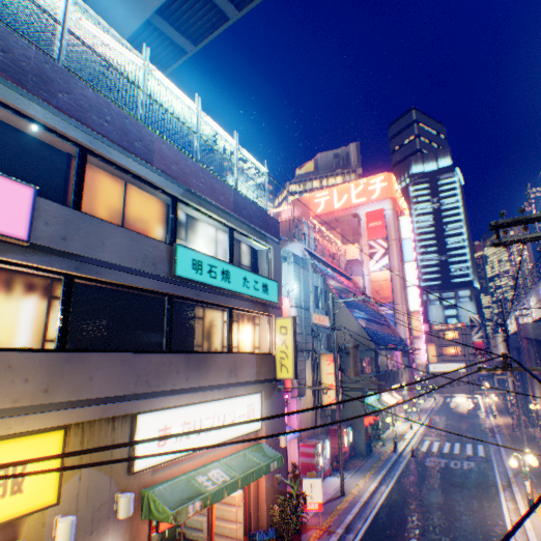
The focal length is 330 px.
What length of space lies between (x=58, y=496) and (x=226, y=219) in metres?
8.78

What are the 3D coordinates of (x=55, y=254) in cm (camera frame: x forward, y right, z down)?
(695, -428, -29)

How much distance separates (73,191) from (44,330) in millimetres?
3254

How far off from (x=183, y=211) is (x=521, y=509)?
18.1 meters

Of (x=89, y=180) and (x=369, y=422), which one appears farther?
(x=369, y=422)

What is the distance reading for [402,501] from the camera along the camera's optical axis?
1475 centimetres

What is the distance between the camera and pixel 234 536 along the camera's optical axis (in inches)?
440

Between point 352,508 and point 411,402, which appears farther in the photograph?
point 411,402

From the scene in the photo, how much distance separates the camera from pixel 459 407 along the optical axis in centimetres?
4121

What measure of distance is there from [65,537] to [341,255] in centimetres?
3980

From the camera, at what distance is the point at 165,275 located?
9.26 m

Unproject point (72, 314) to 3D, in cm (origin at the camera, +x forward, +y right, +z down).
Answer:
(765, -441, 101)

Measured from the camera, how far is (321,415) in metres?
20.5

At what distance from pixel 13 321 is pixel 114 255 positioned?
91.5 inches

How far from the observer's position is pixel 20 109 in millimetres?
6954

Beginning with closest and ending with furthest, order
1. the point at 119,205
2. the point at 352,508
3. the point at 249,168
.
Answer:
the point at 119,205 < the point at 352,508 < the point at 249,168

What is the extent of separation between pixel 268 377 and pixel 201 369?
3.83 metres

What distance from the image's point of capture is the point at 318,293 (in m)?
23.1

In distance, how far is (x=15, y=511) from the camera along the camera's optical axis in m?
5.70

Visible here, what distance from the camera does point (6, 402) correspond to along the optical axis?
19.1 ft

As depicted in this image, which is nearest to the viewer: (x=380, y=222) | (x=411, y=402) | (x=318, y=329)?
(x=318, y=329)

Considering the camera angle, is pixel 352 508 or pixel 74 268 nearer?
pixel 74 268

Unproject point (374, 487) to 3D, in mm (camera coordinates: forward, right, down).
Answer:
(16144, 5388, 11217)
